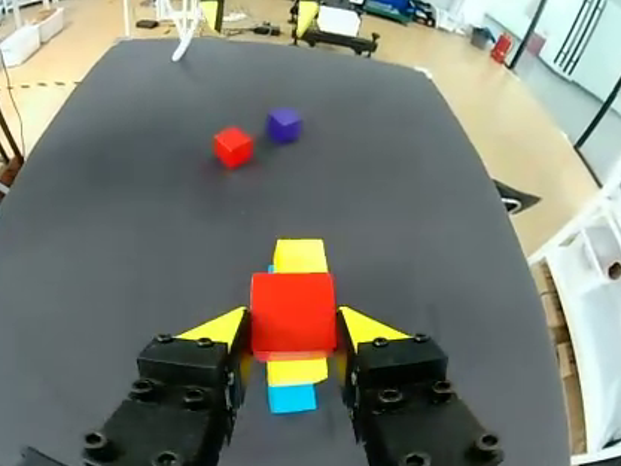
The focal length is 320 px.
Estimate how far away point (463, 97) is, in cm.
226.8
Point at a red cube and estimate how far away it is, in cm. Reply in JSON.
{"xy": [233, 145], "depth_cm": 33.5}
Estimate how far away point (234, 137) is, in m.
0.341
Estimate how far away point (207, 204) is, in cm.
31.2
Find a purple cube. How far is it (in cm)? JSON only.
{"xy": [283, 125], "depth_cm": 37.3}
